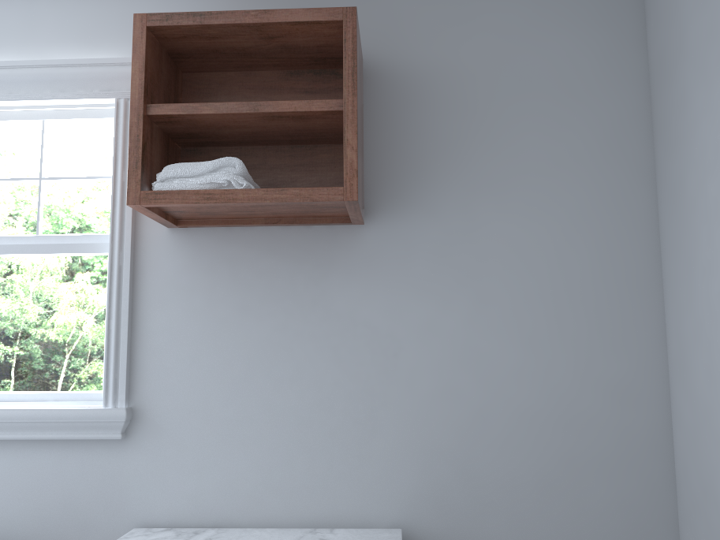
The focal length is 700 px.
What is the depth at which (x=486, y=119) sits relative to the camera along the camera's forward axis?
2292 millimetres

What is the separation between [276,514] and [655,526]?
1152 mm

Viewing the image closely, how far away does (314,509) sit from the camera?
2.17m

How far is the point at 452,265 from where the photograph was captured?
2.24 m

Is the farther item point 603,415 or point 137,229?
point 137,229

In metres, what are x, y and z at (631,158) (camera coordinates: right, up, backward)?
(0.88, 0.36, -2.25)

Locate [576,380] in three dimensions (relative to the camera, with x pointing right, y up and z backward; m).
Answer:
(0.67, -0.34, -2.18)

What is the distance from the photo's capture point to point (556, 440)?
7.08 feet

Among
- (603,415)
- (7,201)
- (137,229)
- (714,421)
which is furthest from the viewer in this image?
(7,201)

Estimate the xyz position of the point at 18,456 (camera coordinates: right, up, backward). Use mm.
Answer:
(-1087, -594, -2242)

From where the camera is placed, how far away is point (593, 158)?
88.8 inches

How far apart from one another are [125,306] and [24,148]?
46.0 ft

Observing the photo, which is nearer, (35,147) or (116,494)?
(116,494)

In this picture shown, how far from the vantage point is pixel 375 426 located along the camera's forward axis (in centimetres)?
219

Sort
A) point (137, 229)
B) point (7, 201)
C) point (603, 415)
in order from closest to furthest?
point (603, 415)
point (137, 229)
point (7, 201)

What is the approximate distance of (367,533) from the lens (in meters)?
2.09

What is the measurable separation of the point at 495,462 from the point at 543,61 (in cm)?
130

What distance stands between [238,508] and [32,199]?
1384 centimetres

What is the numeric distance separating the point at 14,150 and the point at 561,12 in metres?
14.5

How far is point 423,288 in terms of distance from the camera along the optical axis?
7.34 ft

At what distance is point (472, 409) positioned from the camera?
218 cm

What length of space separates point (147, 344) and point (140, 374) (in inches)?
3.9

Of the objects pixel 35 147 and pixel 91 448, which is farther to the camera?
pixel 35 147
